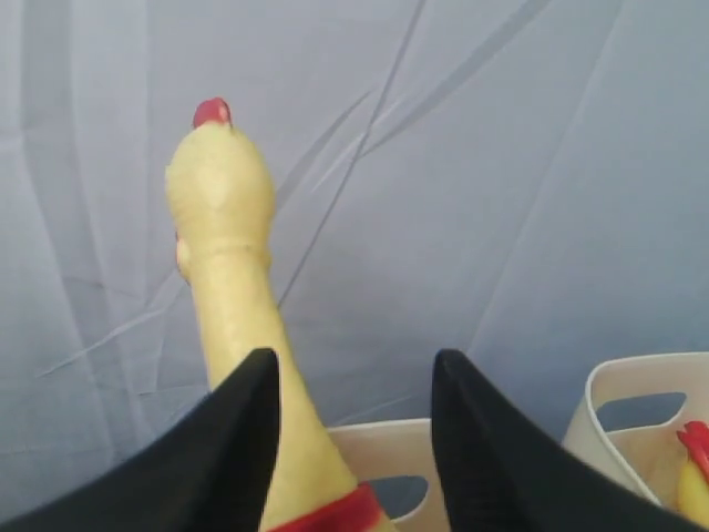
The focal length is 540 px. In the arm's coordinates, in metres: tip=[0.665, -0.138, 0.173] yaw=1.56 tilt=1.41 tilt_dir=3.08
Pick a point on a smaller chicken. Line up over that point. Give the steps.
Smaller chicken: at (692, 487)
Spot straight below the gripper: (307, 516)
Gap right in the picture ≈ 0.222 m
Gap up in the picture ≈ 0.102 m
Picture right, in the arm's axes = (cos(yaw), sin(yaw)) = (cos(1.56), sin(1.56)) = (0.011, 1.000)
Picture up, in the arm's axes = (-sin(yaw), cos(yaw)) = (-1.000, 0.011)
Move = gap right × picture right + gap up × picture up = 0.222 × (0.011, 1.000) + 0.102 × (-1.000, 0.011) = (-0.100, 0.223) m
Goal = tip + move = (0.665, -0.138) + (-0.100, 0.223) = (0.565, 0.085) m
Distance to move = √((-0.100)² + 0.223²) = 0.244 m
Lined up before the move (within 0.02 m)? 0.244 ≥ 0.02, so no
